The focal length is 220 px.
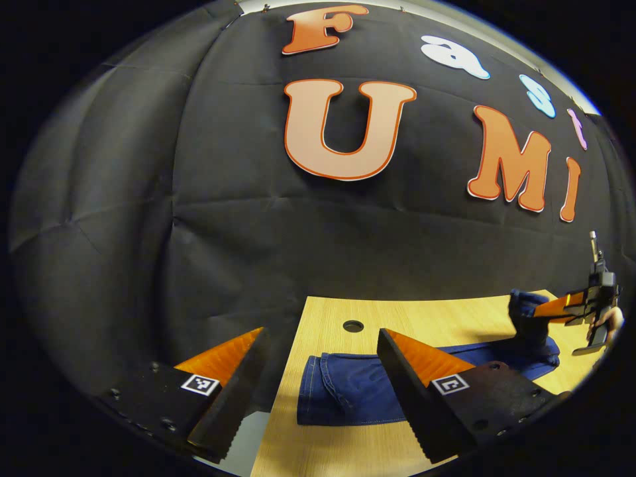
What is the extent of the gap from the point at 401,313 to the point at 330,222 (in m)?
0.113

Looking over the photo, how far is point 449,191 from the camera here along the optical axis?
133 mm

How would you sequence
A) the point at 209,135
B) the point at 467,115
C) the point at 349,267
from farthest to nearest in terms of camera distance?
the point at 349,267
the point at 209,135
the point at 467,115

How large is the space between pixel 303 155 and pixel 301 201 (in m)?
0.042

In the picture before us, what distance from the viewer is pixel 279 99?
136mm

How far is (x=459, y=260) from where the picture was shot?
6.27 inches

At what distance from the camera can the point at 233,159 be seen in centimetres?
14.6

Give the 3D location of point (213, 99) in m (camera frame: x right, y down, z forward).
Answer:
(-0.085, -0.129, 0.120)

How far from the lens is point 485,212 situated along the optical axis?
13.2cm

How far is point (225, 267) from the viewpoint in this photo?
173 millimetres

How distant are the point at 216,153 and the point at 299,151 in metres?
0.066

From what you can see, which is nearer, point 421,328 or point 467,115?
point 467,115

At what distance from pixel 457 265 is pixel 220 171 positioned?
0.222 m

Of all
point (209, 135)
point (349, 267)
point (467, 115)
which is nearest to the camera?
point (467, 115)

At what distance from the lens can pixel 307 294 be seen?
0.659ft

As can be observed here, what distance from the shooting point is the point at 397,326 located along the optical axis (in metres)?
0.155

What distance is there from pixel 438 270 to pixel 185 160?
0.241m

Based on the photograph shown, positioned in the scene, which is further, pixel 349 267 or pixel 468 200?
pixel 349 267

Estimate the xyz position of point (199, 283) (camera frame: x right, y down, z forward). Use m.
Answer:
(-0.106, 0.046, 0.165)

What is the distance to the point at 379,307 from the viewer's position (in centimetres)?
18.3

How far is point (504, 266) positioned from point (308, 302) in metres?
0.207

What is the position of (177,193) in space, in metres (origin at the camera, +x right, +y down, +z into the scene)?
(-0.111, -0.041, 0.138)
